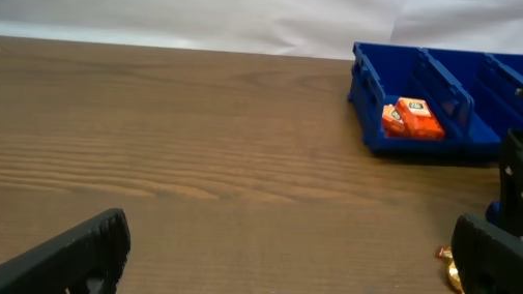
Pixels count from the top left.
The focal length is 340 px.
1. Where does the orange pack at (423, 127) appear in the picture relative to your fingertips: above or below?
In the picture, the orange pack at (423, 127) is above the fingertips.
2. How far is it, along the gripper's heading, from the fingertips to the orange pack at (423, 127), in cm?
Something like 26.7 centimeters.
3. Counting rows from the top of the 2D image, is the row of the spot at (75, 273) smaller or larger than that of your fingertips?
The row number is larger for the spot at (75, 273).
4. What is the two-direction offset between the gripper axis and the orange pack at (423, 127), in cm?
It's 14.0 centimeters to the right and 11.4 centimeters down.
